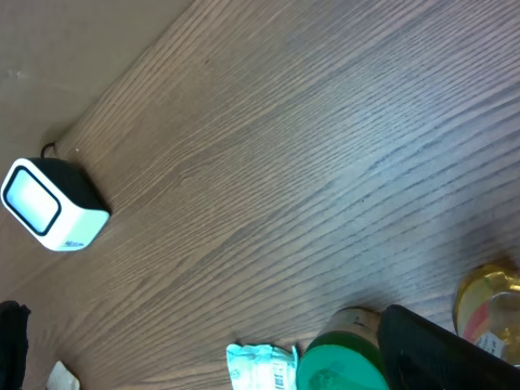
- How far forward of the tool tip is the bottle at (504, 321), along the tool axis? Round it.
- 0.08 m.
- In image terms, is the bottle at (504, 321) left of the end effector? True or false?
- False.
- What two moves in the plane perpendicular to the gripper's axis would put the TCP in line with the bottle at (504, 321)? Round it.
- 0.17 m right, 0.08 m down.
